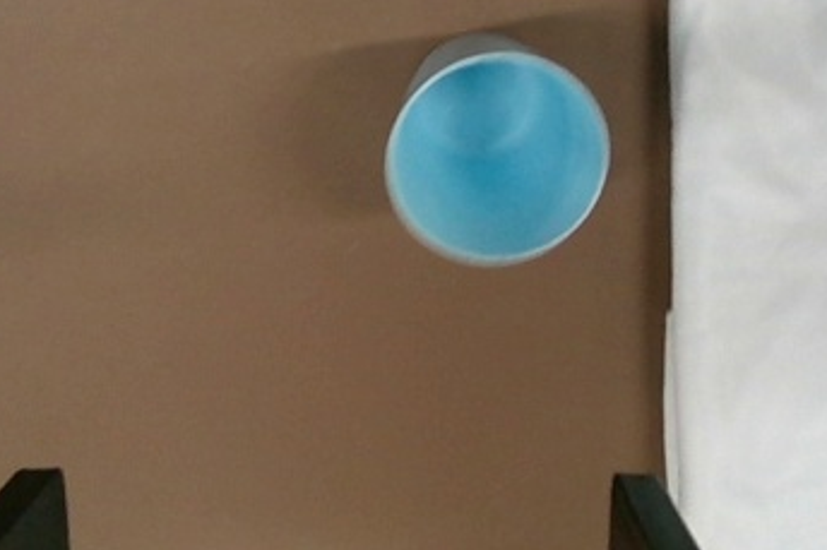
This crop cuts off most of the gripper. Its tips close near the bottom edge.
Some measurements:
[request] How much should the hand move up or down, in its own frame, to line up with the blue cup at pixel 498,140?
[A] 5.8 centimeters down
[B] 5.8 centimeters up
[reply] [B] 5.8 centimeters up
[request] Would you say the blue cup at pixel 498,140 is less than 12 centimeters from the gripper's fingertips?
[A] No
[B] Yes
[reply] [A] No
